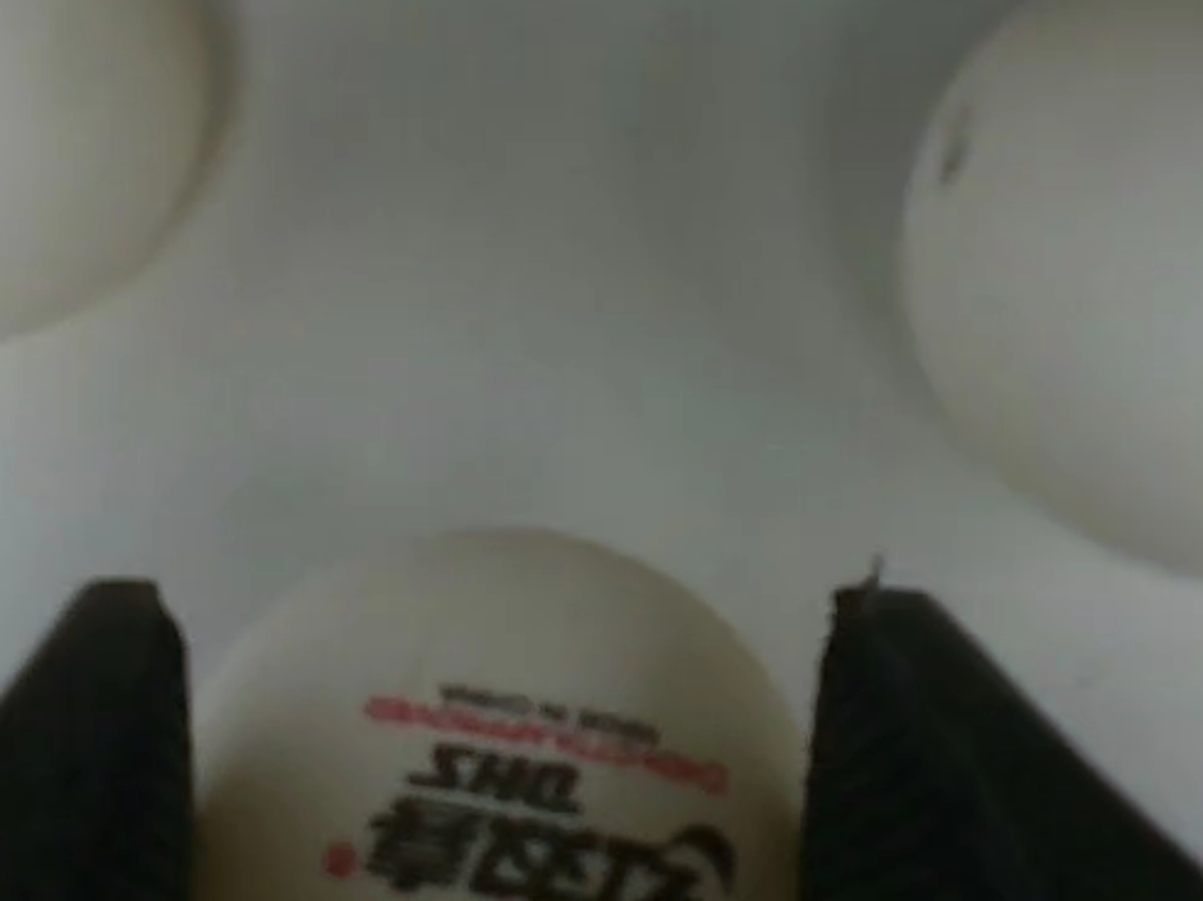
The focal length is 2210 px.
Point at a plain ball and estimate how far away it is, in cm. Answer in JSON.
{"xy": [497, 730], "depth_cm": 10.8}
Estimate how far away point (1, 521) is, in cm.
17.0
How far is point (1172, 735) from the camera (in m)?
0.15
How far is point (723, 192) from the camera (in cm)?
16.7
